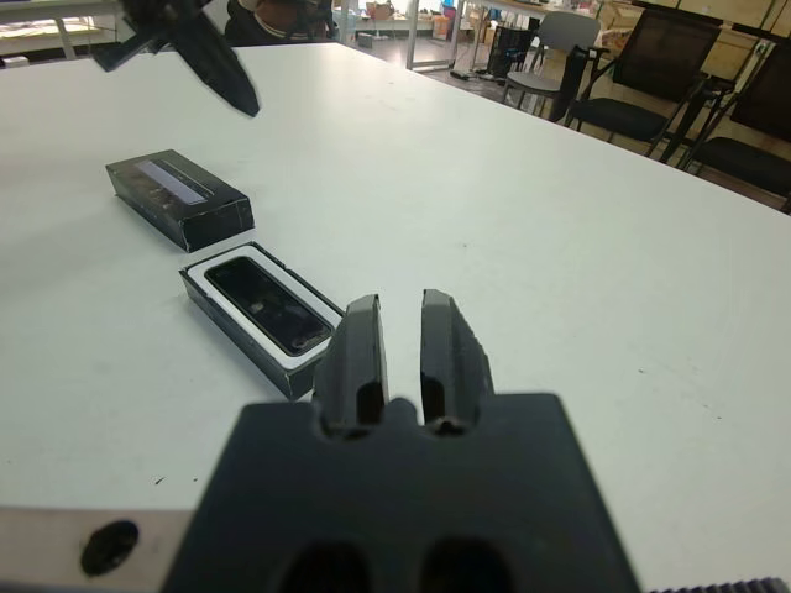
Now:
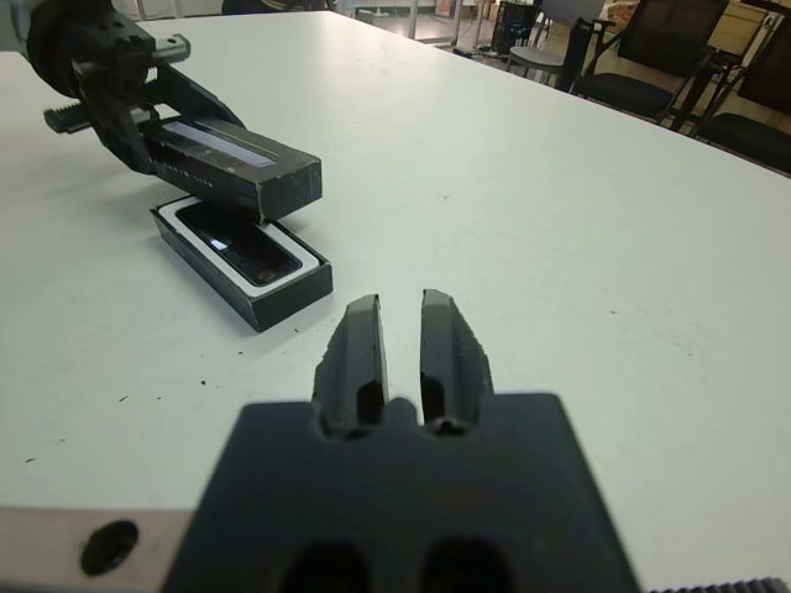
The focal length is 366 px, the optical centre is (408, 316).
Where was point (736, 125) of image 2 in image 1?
[729, 149]
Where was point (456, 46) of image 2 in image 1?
[453, 69]
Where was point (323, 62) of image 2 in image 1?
[334, 99]
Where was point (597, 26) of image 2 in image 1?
[592, 53]
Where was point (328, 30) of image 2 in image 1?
[331, 63]
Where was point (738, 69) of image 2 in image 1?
[731, 94]
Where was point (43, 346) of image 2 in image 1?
[74, 420]
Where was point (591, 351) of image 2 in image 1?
[620, 415]
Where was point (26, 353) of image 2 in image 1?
[56, 428]
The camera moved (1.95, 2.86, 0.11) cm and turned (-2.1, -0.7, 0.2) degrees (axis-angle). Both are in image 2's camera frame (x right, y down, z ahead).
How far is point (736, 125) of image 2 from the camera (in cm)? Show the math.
In image 1: (729, 149)
Lens distortion: too large to triangulate
Depth ≈ 169.0 cm
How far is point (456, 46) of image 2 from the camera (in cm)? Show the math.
In image 1: (453, 69)
Lens distortion: small
Without the rotation = (453, 69) rotated by (2.1, 0.7, -0.2) degrees = (458, 48)
Parallax in x = 458 - 456 = 2 px, too small to triangulate
Depth ≈ 325.1 cm
